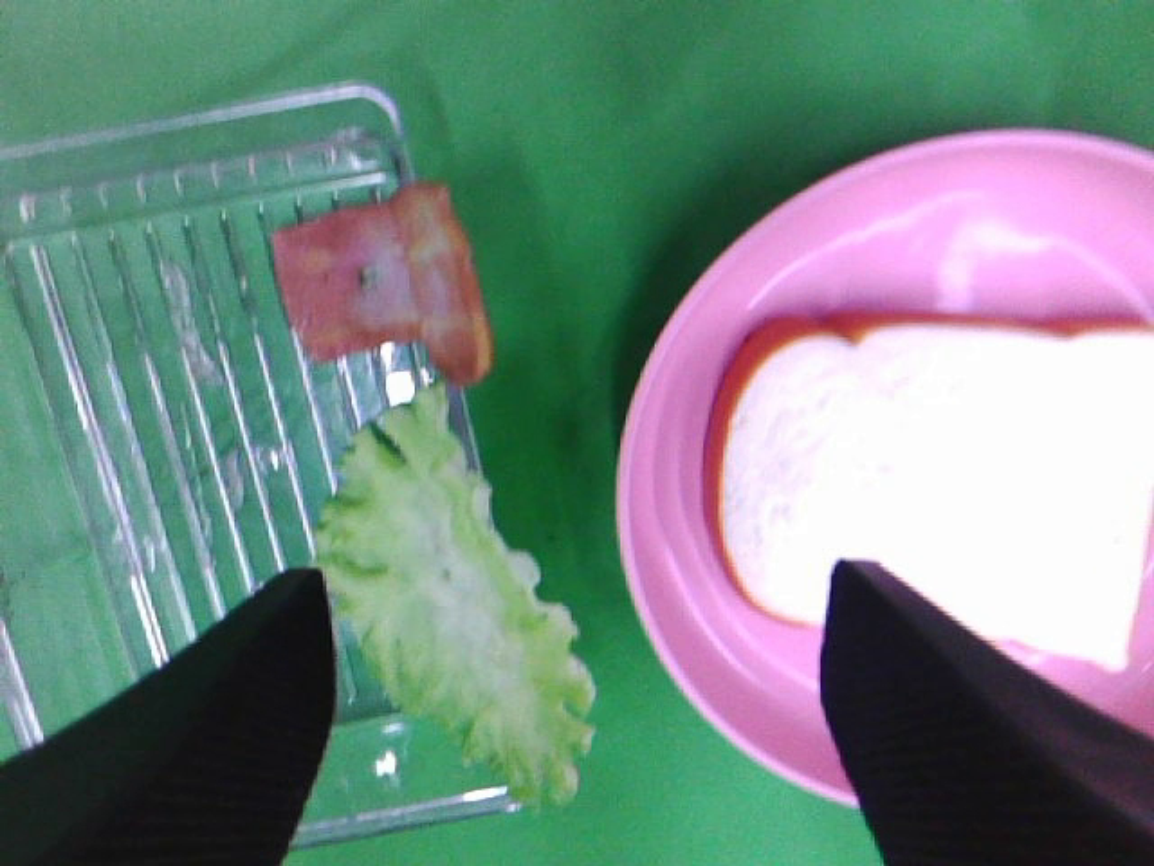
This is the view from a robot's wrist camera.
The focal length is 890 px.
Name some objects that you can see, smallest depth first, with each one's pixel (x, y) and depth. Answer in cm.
1. white bread slice: [1005, 475]; 25.5 cm
2. green lettuce leaf: [451, 621]; 25.8 cm
3. pink plate: [1021, 224]; 25.9 cm
4. reddish-brown meat slice: [401, 267]; 26.3 cm

